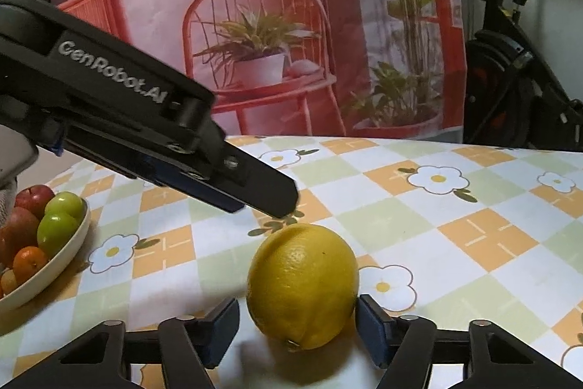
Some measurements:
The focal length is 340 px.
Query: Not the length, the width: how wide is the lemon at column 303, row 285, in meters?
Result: 0.047
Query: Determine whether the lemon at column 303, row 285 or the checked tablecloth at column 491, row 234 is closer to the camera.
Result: lemon
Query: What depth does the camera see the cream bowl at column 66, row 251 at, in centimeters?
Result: 24.1
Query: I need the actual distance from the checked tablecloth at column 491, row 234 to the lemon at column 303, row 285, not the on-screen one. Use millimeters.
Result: 158
